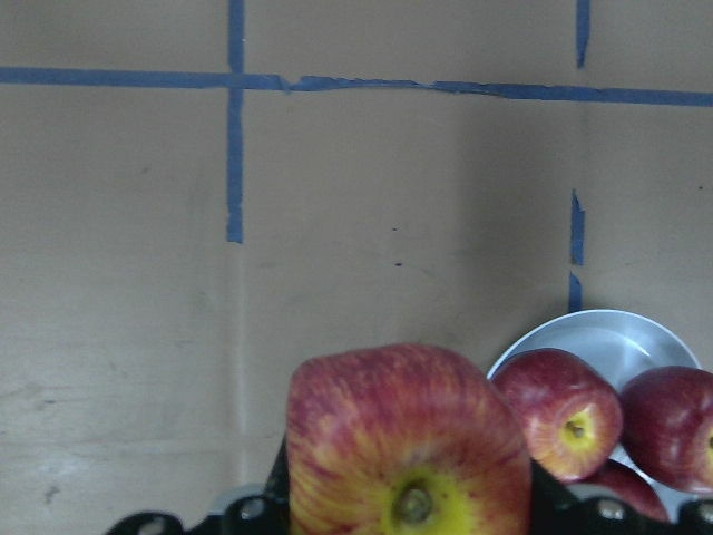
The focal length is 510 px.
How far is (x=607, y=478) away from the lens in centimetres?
31.8

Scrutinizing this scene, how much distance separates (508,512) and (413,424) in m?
0.028

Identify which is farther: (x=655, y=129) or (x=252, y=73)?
(x=655, y=129)

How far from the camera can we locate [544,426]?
28.7 centimetres

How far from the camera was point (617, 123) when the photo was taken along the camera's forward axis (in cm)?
35.9

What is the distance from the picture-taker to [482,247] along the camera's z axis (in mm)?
351

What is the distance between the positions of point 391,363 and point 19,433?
302 millimetres

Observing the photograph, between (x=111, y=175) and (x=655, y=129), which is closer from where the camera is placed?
(x=111, y=175)

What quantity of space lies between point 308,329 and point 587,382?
6.79 inches

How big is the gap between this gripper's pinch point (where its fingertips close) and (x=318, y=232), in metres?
0.199

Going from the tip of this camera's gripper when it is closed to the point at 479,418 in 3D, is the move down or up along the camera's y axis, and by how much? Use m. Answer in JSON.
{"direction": "up", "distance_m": 0.022}

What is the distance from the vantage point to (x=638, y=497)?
12.21 inches

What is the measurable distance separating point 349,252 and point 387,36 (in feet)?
0.471

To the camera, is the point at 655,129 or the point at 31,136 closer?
the point at 31,136

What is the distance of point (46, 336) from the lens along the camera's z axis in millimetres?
320

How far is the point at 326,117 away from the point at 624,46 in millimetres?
214

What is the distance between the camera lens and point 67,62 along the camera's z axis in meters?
0.314

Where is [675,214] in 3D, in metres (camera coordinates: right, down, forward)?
(0.223, -0.035, 0.367)

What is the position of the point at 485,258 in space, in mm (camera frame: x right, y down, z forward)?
(83, -4, 351)

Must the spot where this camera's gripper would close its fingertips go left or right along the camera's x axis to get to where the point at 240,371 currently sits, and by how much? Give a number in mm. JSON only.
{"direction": "left", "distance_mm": 91}

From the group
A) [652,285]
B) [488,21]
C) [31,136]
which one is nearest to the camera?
[31,136]

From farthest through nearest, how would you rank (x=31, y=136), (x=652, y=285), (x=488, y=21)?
(x=652, y=285)
(x=488, y=21)
(x=31, y=136)

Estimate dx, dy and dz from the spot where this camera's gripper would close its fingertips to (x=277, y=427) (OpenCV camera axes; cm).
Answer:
(-6.7, 4.8, 18.1)

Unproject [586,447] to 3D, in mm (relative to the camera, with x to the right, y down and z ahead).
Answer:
(126, 104, 291)

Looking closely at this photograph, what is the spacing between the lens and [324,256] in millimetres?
338

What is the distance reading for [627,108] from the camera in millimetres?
359

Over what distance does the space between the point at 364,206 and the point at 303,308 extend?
0.078 meters
